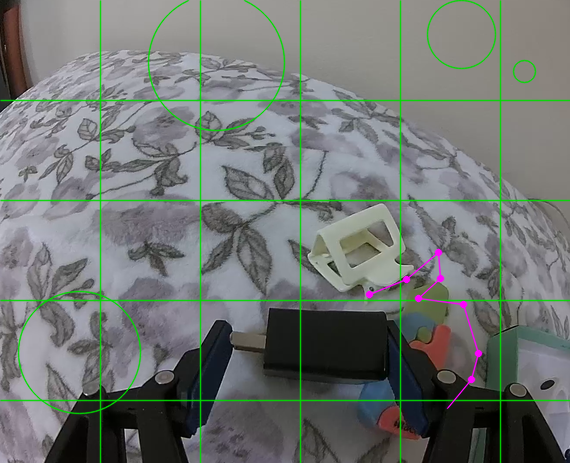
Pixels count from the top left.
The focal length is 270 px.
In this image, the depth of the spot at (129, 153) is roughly 20 centimeters.
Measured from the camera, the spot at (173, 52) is 36 centimeters away.
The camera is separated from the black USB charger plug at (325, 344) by 10 centimeters.
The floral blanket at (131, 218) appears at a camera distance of 16 centimeters.
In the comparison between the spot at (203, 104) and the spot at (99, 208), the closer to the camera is the spot at (99, 208).
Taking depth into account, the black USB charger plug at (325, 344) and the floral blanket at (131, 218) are 15 centimeters apart.
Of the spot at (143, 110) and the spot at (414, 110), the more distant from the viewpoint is the spot at (414, 110).
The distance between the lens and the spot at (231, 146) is 21 centimeters.
